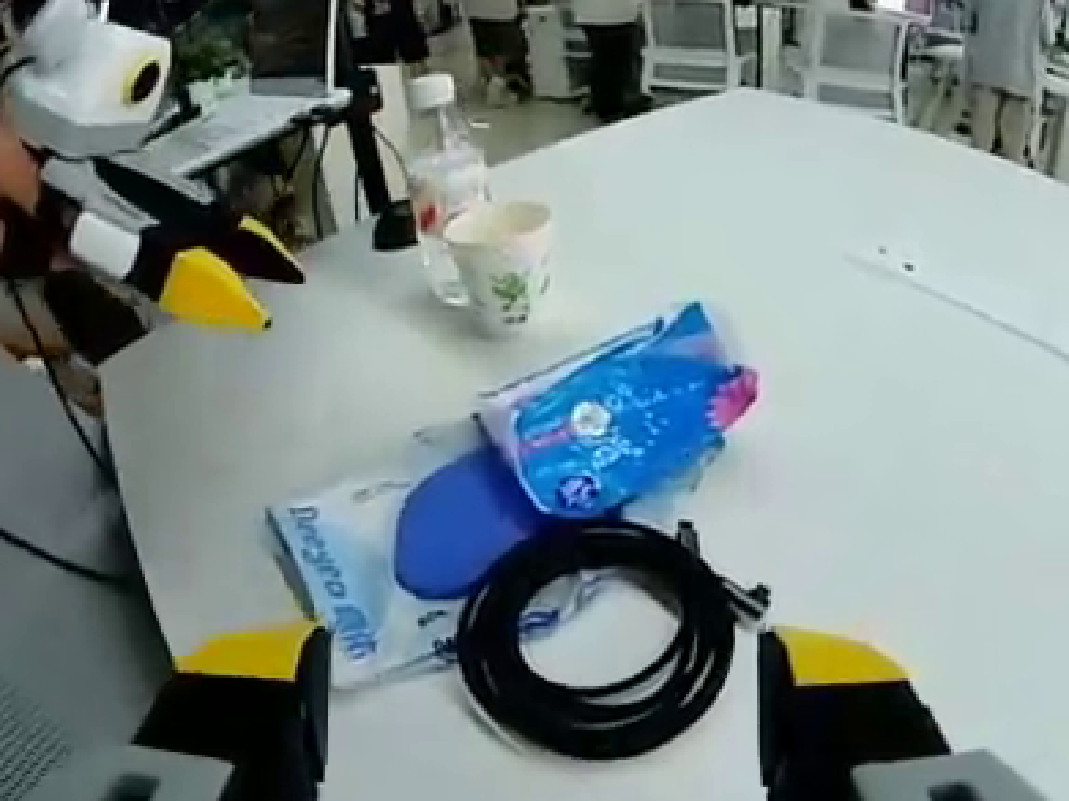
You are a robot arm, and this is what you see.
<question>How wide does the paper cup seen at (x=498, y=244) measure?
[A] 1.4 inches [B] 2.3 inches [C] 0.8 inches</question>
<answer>B</answer>
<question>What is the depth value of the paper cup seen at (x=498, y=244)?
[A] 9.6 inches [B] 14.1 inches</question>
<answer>B</answer>
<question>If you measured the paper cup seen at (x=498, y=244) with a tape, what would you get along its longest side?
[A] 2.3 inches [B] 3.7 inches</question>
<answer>B</answer>
